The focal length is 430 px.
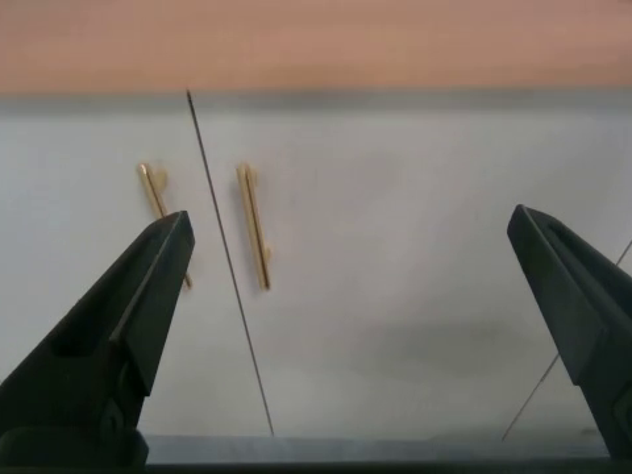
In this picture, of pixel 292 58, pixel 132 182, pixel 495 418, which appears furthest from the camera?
pixel 495 418

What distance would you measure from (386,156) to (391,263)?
0.130 m

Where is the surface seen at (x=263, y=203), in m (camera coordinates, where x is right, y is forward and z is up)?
(-0.045, 0.368, 0.029)

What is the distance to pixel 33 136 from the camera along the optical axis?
0.319 metres

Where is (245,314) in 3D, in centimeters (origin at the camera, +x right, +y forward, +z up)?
(-8.1, 49.1, -8.8)

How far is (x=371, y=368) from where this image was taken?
1.911 ft

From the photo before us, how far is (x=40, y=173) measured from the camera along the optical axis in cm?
34.5

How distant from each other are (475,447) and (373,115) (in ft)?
2.487

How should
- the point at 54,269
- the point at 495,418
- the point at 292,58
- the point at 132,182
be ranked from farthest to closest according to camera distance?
1. the point at 495,418
2. the point at 54,269
3. the point at 132,182
4. the point at 292,58

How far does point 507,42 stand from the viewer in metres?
0.296

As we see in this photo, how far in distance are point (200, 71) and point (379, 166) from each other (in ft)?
0.484

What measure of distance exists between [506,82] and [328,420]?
62.0 cm

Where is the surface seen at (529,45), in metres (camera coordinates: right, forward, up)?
(0.147, 0.293, 0.132)

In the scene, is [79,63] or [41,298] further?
[41,298]

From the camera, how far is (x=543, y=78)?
0.903 ft

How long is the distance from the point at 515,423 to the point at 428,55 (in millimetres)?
688

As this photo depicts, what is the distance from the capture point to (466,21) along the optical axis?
1.095 ft

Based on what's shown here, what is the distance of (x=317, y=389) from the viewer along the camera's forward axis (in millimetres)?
634

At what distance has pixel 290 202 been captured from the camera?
36.6cm

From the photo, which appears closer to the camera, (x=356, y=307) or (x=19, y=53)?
(x=19, y=53)

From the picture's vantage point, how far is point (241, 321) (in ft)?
1.649

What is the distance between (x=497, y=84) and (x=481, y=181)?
0.089 m

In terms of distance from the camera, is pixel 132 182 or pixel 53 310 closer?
pixel 132 182
